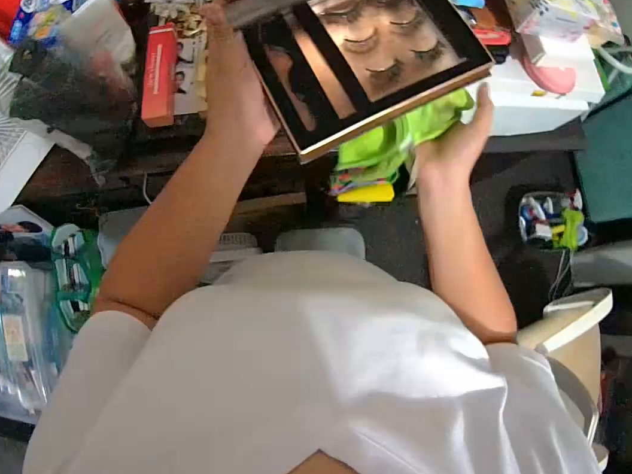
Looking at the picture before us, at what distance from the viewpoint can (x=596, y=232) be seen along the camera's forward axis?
1.430 meters

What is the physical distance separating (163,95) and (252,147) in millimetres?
277

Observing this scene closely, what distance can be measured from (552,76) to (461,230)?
12.89 inches

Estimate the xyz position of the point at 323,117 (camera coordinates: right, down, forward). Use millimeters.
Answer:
(5, -82, 243)

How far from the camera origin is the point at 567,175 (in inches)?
54.76

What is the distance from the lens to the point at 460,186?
331mm

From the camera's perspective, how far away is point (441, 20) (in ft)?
0.796

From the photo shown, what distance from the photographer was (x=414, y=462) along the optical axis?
0.173 metres

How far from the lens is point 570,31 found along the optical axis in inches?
14.01

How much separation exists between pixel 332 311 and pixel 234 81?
0.176m

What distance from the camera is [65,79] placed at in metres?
0.369

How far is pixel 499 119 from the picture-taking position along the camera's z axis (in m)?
0.591

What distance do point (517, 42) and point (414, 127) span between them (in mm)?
347

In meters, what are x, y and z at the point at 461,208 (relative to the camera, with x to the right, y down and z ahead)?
(0.140, -0.026, 0.335)

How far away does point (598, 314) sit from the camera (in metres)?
0.744

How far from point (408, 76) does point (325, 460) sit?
26.1 centimetres

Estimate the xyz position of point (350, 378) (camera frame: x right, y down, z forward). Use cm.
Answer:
(2.1, 8.8, 21.5)
